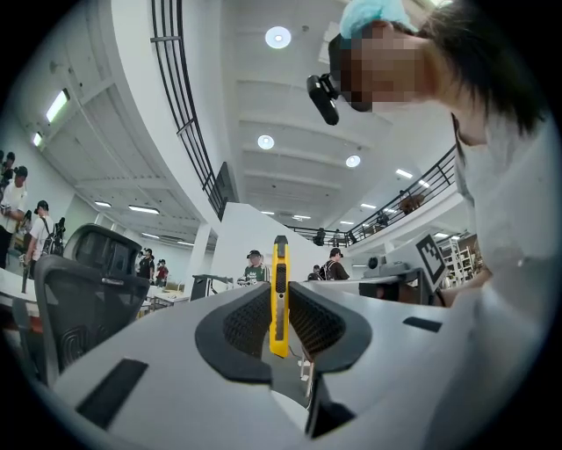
closer to camera: the spot at (258, 120) or the spot at (350, 148)?
The spot at (258, 120)

closer to camera: the spot at (280, 137) or the spot at (195, 322)?
The spot at (195, 322)

closer to camera: the spot at (364, 151) or the spot at (327, 219)?
The spot at (364, 151)

How far away from the viewer does the spot at (242, 149) sit? No need to be exact.
14 ft

How far do you reckon the spot at (258, 120) is from the spot at (364, 151)? No need to be exact.
12 ft

